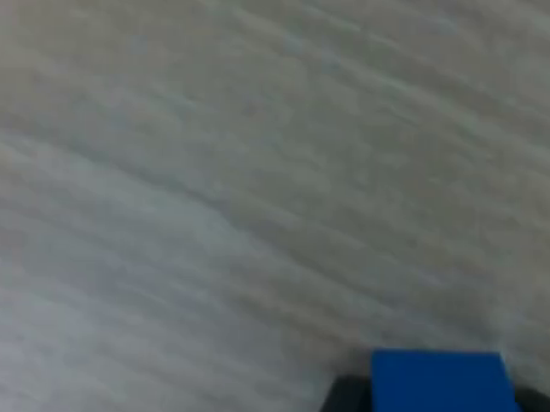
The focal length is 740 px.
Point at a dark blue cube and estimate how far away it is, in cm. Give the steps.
Location: (432, 395)
Edge pixels: (372, 395), (513, 395)
Size in pixels = 513 − 372 = 141 px
Actual size ≈ 2.4 cm
Depth = focal length × actual size ÷ size in pixels = 740 × 2.4 ÷ 141 = 12.6 cm
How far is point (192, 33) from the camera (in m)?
0.134
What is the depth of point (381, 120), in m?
0.136
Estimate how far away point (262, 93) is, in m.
0.137
